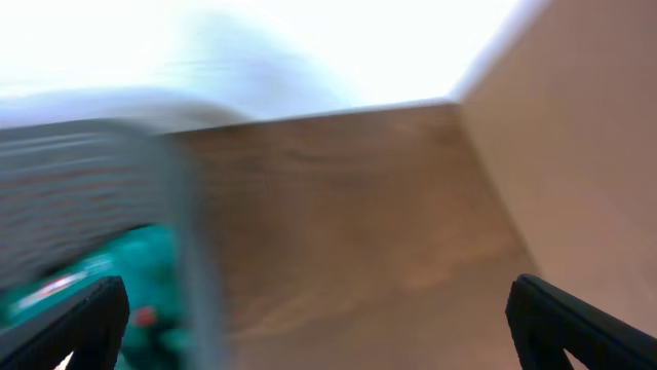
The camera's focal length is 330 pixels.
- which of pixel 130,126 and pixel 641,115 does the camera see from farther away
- Pixel 130,126 sits farther back.
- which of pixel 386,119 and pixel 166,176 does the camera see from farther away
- Pixel 386,119 sits farther back.
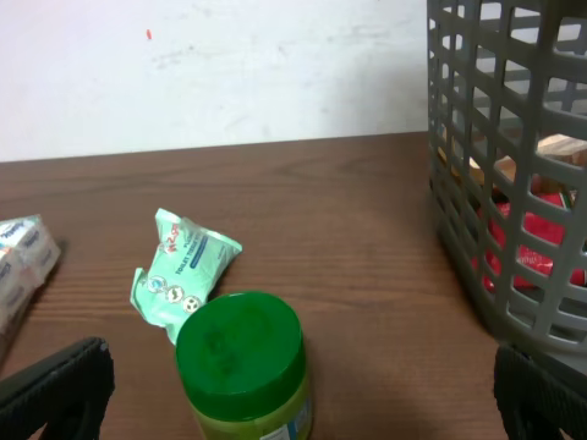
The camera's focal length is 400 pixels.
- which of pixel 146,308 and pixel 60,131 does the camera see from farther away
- Pixel 60,131 sits farther back.
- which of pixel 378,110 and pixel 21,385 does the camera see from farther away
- Pixel 378,110 sits farther back.
